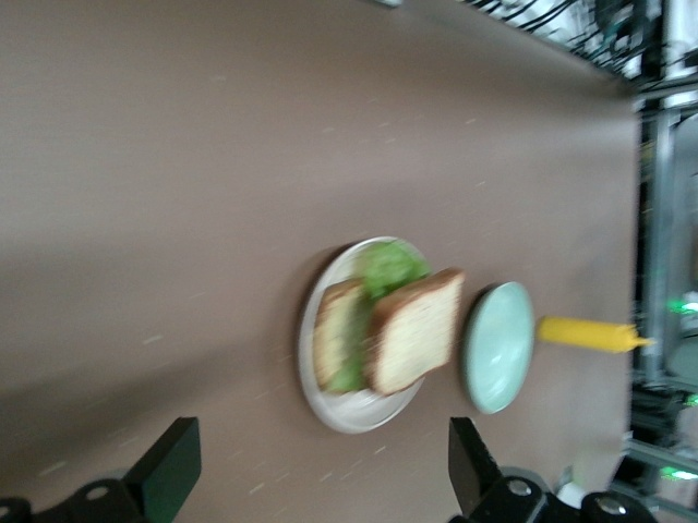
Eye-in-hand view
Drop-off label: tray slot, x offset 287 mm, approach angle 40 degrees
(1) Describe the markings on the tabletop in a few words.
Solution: Small pale scuffs and scratches
(2) What's the z-distance of the spot at pixel column 340, row 215 from the camera (meters)?
Solution: 0.420
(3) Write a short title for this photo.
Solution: Sandwich Fixings on a Robot's Table
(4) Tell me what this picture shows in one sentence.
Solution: A robot's wrist camera looks at a table holding a white plate with bread slices and lettuce, a mint-colored dish and a yellow squeeze bottle, with black gripper fingers at the edge.
(5) So how much further back is the spot at pixel column 600, row 379 than the plate near column 351, row 416, then (meters)?
Solution: 0.727
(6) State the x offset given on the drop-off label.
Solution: The x offset is 287 mm.
